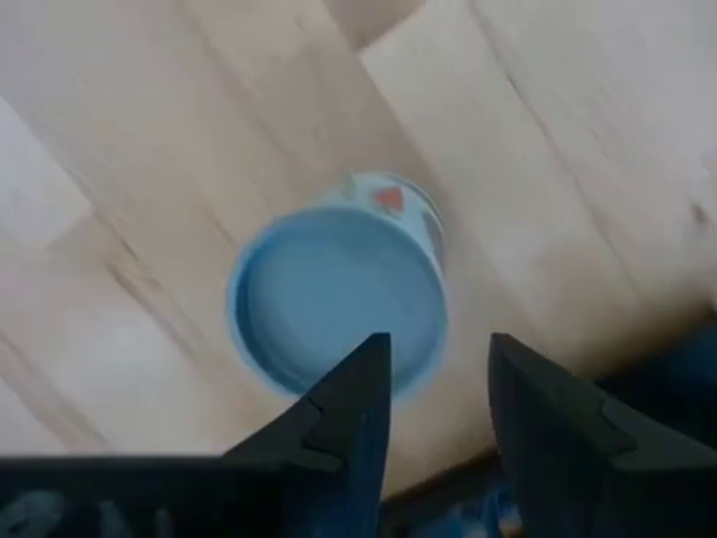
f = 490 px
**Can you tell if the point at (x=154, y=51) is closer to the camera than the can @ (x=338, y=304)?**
no

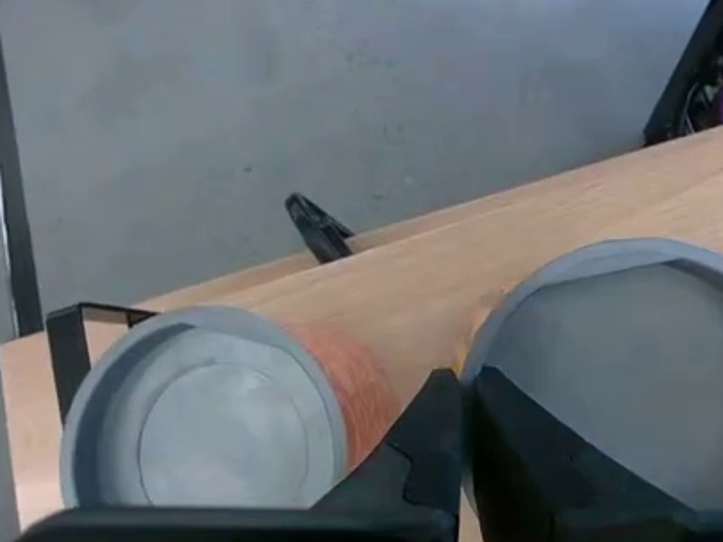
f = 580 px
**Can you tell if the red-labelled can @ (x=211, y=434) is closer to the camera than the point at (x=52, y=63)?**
yes

